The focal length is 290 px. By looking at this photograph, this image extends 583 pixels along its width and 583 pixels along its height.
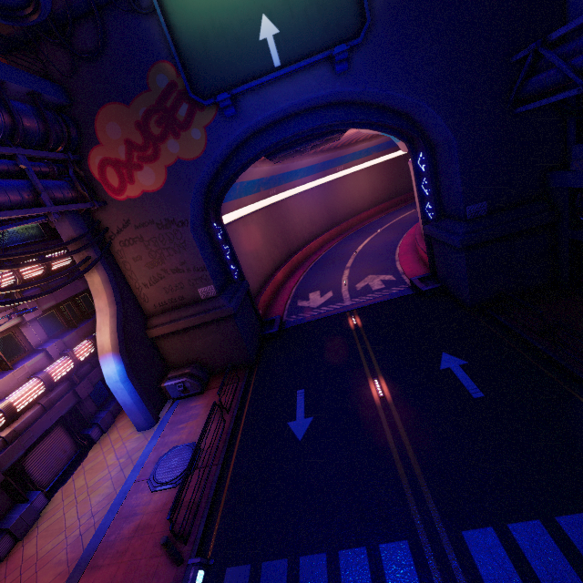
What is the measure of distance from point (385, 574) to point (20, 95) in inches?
779

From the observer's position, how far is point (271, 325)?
70.0 ft

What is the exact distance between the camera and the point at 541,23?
11.6m

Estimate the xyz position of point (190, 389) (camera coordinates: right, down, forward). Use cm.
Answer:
(-546, 531, 1580)

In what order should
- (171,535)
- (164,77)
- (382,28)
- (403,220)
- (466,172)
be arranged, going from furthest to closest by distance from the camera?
(403,220)
(466,172)
(164,77)
(382,28)
(171,535)

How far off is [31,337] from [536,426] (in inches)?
808

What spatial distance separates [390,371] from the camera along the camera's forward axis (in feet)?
43.5

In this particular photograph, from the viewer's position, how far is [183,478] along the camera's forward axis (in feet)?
31.3

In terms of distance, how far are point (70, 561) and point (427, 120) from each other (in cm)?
2223

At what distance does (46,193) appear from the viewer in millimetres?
11758

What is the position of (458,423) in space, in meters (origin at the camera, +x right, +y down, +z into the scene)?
(5.65, 4.45, 9.86)

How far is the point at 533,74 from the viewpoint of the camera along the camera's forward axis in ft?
39.8

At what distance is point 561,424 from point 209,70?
58.0ft

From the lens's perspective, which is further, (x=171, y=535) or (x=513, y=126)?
(x=513, y=126)

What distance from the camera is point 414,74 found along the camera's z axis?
40.4 ft

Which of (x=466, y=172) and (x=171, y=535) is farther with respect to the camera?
(x=466, y=172)

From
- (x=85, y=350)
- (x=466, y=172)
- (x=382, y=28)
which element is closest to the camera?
(x=382, y=28)

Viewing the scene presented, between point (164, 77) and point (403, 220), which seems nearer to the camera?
point (164, 77)

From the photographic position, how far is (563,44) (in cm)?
1105

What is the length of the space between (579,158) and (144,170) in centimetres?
1885

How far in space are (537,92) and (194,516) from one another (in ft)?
64.8

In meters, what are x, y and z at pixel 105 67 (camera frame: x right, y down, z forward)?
(-8.07, -9.69, 12.63)

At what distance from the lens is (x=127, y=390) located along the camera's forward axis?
13.9 meters
